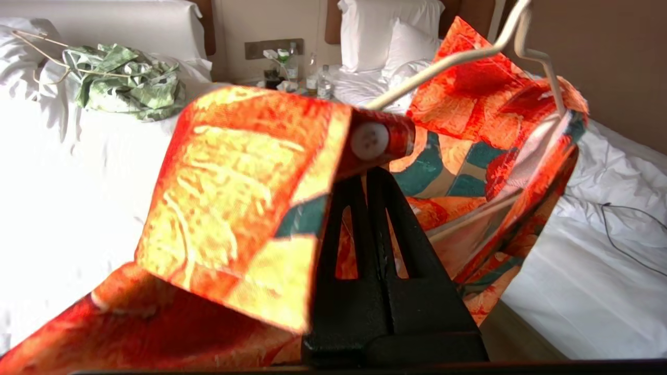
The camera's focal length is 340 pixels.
1. Which lies at a shorter distance from the camera: the spot at (665, 82) or the spot at (119, 203)? Reply in plain English.
The closer one is the spot at (119, 203).
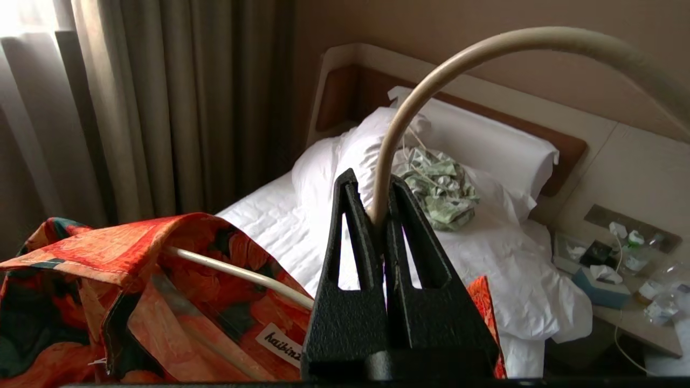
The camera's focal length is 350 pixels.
2. Which lies at a shorter distance from the camera: the spot at (512, 189) or the spot at (194, 106)? Reply in plain English.
The closer one is the spot at (512, 189).
